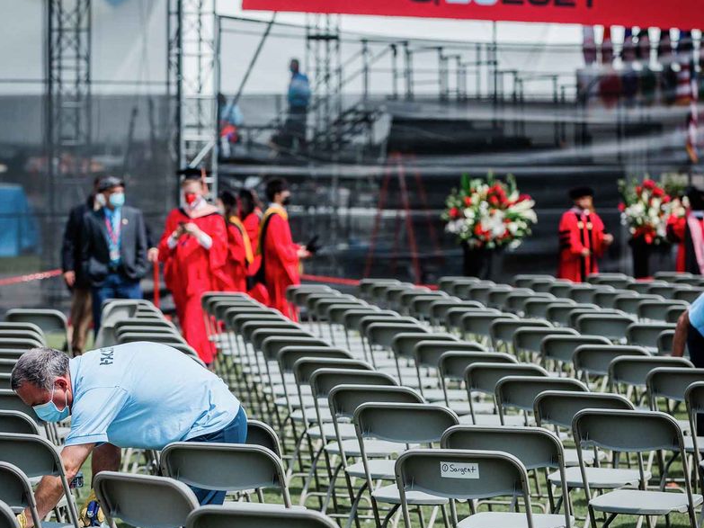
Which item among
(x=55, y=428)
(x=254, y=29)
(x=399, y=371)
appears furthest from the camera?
(x=254, y=29)

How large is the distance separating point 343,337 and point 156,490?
1228cm

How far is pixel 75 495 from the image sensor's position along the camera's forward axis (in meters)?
11.8

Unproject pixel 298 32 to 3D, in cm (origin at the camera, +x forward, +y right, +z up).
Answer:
(2698, -60, 259)

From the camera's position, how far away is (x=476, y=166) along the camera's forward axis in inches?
1150

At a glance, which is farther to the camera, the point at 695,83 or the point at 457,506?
the point at 695,83

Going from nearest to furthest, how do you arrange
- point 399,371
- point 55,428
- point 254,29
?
point 55,428 → point 399,371 → point 254,29

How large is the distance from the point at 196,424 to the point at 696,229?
1636 cm

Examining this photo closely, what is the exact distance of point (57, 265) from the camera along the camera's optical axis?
25.7m

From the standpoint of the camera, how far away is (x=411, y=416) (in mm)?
8463

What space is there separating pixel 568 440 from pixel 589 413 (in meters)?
6.00

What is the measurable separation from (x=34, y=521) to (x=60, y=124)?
18.9 metres

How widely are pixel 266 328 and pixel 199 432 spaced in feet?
19.7

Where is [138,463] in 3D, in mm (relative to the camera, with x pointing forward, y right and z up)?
(13493, -1198, -1118)

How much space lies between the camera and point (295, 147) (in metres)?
26.9

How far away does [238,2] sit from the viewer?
2695 cm

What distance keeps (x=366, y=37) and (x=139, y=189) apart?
3.30m

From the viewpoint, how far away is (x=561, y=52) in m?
29.0

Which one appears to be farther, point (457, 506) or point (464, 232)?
point (464, 232)

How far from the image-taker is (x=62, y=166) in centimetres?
2540

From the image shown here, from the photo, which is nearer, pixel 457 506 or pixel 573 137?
pixel 457 506

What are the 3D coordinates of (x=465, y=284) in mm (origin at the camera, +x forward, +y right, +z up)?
(22474, 1057, -193)

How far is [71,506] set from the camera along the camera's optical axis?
291 inches
